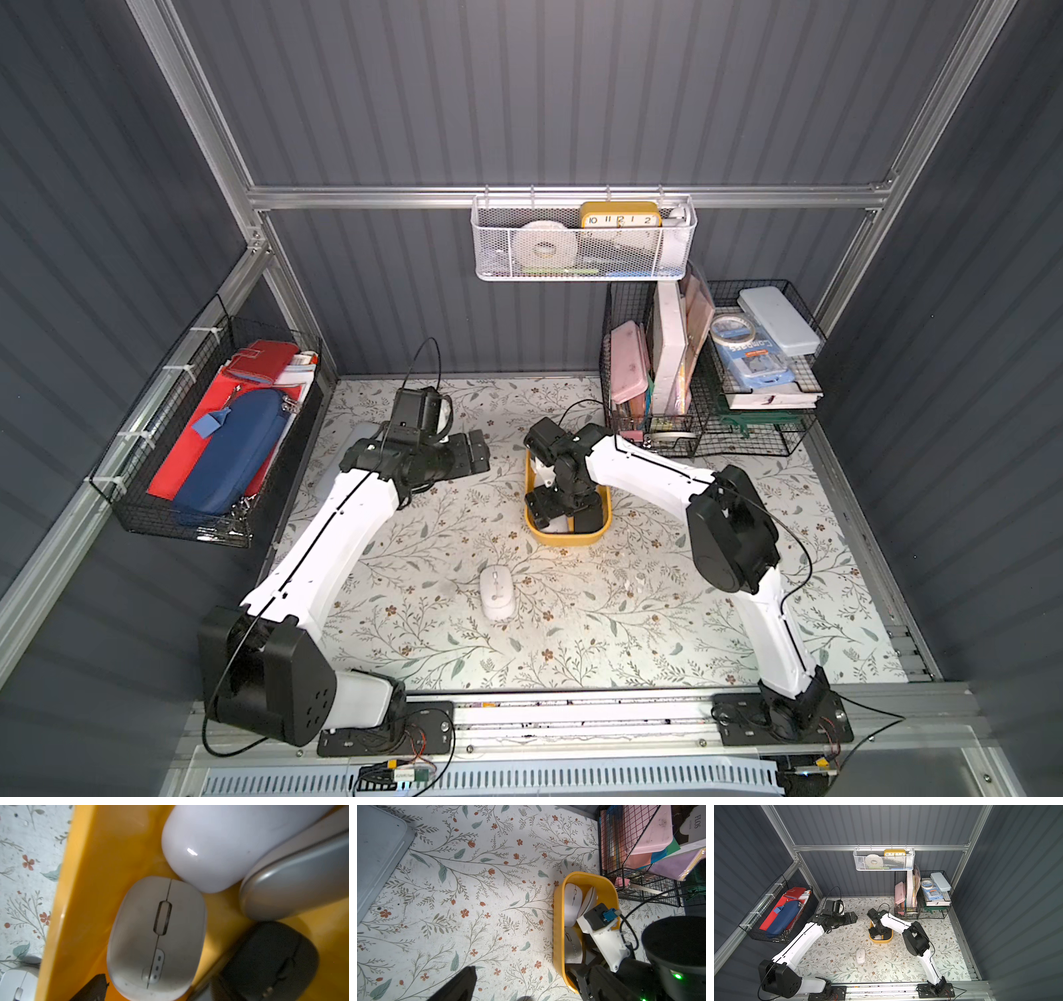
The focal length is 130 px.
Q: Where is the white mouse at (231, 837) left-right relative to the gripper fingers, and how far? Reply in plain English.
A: The lateral move that lines the hand up with the white mouse at (231, 837) is 0.036 meters right.
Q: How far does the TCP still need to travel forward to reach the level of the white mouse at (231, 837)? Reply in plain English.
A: The white mouse at (231, 837) lies ahead of the gripper tips, along the gripper axis, by 0.013 meters.
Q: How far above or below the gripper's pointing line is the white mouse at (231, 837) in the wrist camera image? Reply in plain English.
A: Seen from the wrist camera, the white mouse at (231, 837) sits off the gripper axis vertically, at 0.088 meters up.
